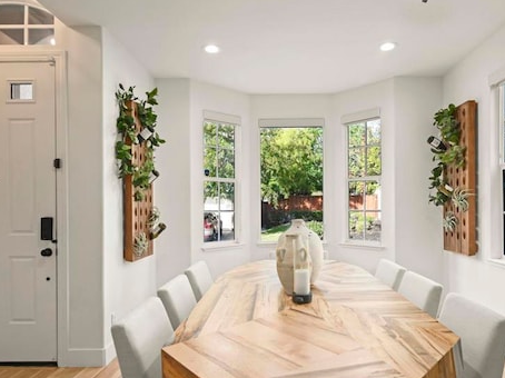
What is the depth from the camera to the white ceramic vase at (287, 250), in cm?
237.9
